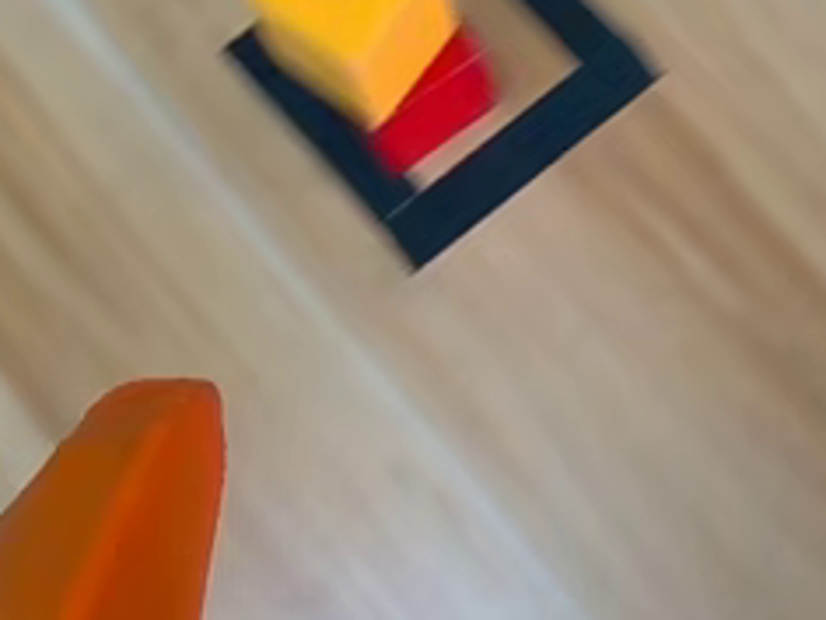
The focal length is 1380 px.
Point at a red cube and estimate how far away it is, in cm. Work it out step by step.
Location: (442, 106)
Edge pixels: (384, 160), (485, 58)
Size in the image = √((485 − 384)² + (160 − 58)²) = 144 px
Actual size ≈ 4.5 cm
Distance from the camera = focal length × actual size / size in the image = 1380 × 4.5 / 144 = 43.1 cm
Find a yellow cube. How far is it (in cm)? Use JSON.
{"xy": [348, 1], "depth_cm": 36.4}
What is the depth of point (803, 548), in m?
0.406
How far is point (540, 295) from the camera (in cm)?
42.7
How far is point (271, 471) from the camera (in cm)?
41.9
